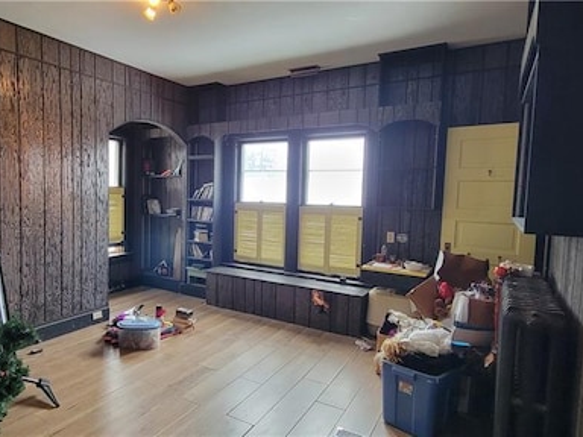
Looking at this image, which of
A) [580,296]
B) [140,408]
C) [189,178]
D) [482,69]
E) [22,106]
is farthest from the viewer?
[189,178]

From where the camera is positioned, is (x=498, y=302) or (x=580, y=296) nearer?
(x=580, y=296)

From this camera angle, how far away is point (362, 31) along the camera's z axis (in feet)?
11.6

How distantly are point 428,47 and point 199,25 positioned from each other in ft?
6.75

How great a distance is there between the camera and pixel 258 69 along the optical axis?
14.7 ft

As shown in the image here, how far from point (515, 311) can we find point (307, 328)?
2611mm

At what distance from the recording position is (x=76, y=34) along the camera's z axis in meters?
3.28

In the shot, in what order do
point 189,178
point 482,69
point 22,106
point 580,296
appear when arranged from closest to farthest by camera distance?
point 580,296
point 22,106
point 482,69
point 189,178

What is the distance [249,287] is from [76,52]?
2.88m

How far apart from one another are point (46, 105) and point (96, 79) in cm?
62

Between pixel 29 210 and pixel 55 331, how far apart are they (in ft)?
3.67

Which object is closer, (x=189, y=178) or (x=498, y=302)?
(x=498, y=302)

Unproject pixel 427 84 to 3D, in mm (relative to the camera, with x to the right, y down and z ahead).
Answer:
(1215, -1242, 4167)

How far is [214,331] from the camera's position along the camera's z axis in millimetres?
3959

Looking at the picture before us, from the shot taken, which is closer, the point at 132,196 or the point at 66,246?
the point at 66,246

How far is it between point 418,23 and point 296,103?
1639mm

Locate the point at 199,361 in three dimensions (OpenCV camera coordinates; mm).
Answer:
(-730, 1125, 3238)

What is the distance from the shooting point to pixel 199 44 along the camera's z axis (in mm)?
3639

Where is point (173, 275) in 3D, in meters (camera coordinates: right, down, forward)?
(-1.58, 0.76, 5.46)

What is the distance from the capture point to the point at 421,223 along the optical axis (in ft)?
13.9

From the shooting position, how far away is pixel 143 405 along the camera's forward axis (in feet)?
8.22

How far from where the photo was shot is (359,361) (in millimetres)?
3471

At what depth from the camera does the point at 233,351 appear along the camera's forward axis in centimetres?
351
